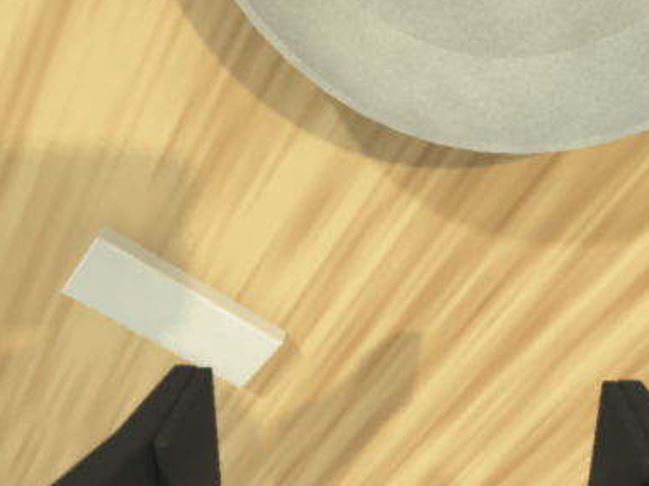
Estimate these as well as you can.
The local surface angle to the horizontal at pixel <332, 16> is 58 deg.
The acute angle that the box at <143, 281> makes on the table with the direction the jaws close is 38 deg.
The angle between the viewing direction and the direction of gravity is 31 deg.
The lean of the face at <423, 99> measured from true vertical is 23 deg.
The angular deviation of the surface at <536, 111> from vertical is 24 deg.
